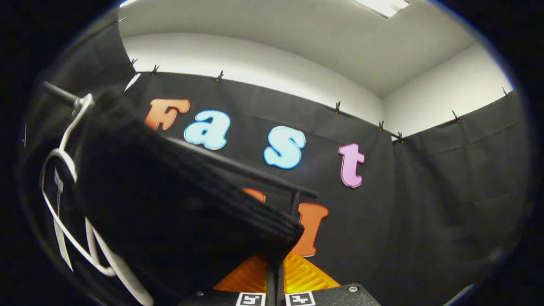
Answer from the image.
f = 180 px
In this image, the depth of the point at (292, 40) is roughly 166 cm.
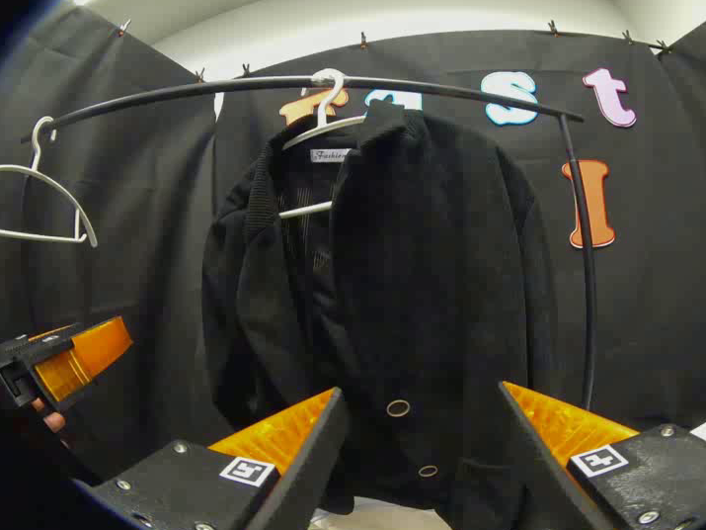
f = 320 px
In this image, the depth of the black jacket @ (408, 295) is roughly 27 cm.
